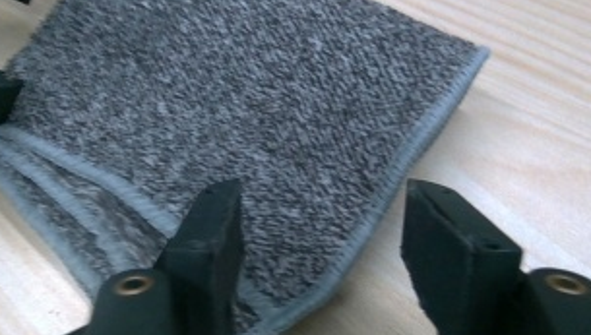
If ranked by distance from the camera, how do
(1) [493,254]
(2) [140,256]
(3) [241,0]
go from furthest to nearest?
(3) [241,0] > (2) [140,256] > (1) [493,254]

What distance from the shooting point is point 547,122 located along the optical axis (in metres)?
0.16

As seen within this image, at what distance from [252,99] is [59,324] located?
0.320 feet

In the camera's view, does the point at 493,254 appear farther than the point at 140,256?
No

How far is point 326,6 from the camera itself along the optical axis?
0.493 ft

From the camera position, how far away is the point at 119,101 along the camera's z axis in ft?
0.49

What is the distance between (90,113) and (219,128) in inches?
1.92

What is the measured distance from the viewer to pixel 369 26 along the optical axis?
0.478ft

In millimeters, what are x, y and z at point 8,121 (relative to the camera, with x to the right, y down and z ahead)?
(-105, -17, 152)

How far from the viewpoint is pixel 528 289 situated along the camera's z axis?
0.07 metres

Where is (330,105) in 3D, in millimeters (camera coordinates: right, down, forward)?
(11, -20, 139)

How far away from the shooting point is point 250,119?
14.1 centimetres

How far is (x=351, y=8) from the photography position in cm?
14.9

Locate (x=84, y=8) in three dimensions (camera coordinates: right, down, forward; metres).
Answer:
(-0.081, -0.061, 0.163)

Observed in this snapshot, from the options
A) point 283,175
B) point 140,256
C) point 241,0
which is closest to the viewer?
point 140,256

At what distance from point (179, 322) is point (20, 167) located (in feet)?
0.36

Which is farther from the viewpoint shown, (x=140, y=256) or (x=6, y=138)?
(x=6, y=138)

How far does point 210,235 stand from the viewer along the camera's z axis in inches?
2.88

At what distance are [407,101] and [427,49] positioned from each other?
0.02m

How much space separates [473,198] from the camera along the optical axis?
0.14 meters

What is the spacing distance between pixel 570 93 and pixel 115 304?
172 millimetres

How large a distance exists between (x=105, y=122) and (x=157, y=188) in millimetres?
39

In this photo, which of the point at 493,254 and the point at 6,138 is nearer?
the point at 493,254
